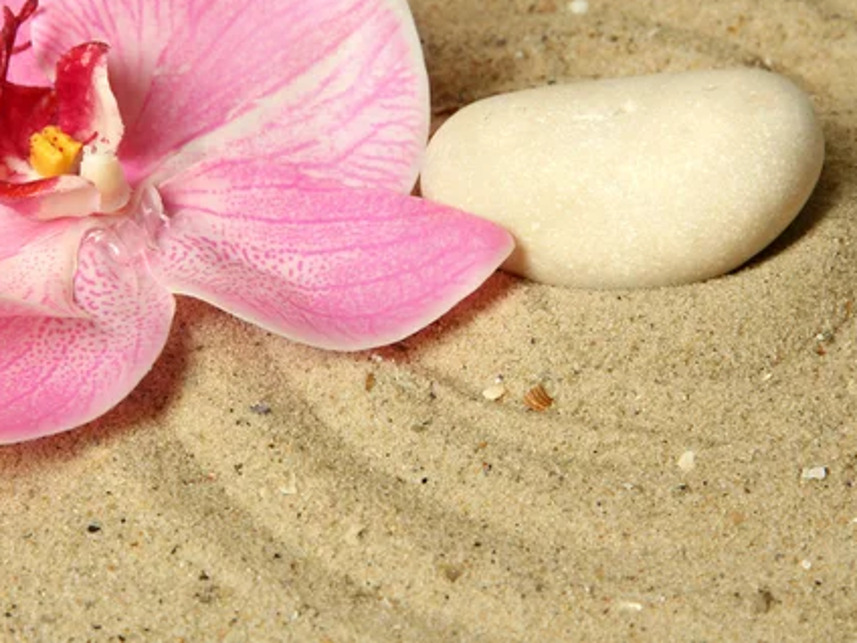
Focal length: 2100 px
Question: What's the real length of the smooth white stone, longest dimension, in centimeters? Answer in JSON.
Answer: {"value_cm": 4.9}

Question: Distance of the pink orchid flower from the lens, in centimeters? Answer in JSON.
Answer: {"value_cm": 27.2}

